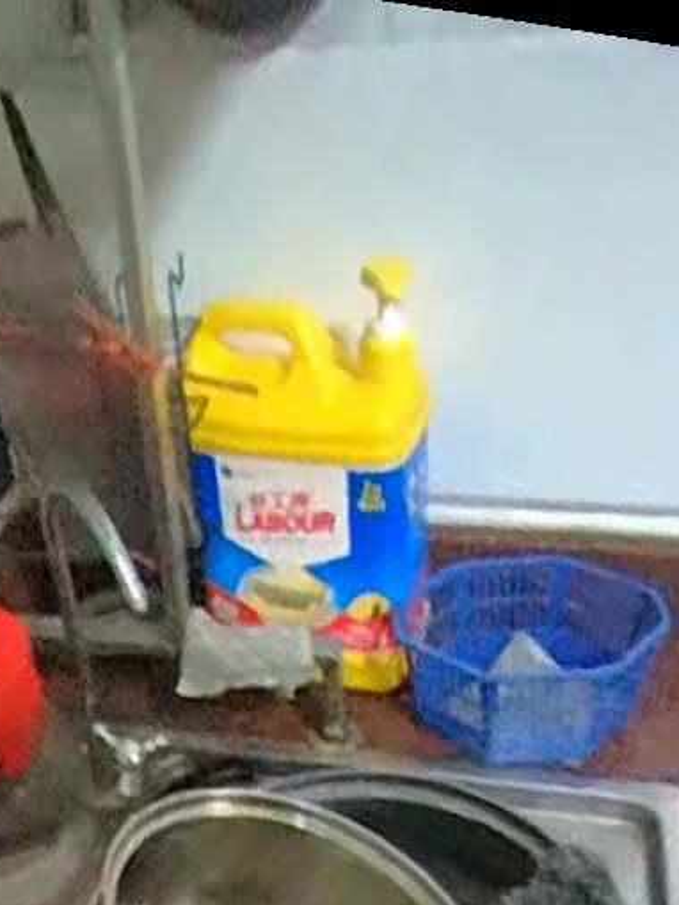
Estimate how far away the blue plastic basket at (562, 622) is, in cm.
70.5
